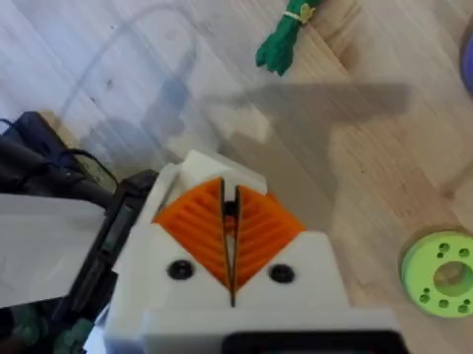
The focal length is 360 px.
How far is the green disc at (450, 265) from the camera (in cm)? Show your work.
Physical span: about 8.9 cm
Endpoints: (450, 231), (450, 317)
Span in pixels = 317 - 231 = 86 px
Depth = focal length * physical span / span in pixels = 360 * 8.9 / 86 = 37.3 cm
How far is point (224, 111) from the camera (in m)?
0.378
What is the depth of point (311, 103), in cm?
36.4
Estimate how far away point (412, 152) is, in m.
0.359
